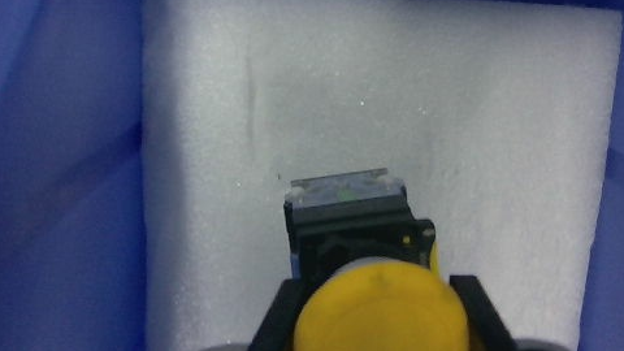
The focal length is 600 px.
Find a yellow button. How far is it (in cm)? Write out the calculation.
Position in the image: (381, 339)
Edges: (295, 334), (467, 334)
Size in the image = 467 - 295 = 172 px
Physical size ≈ 3.7 cm
Distance from the camera = focal length × physical size / size in the image = 600 × 3.7 / 172 = 12.9 cm
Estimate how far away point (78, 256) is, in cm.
17.1
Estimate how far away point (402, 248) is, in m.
0.164
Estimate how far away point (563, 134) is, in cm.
22.0
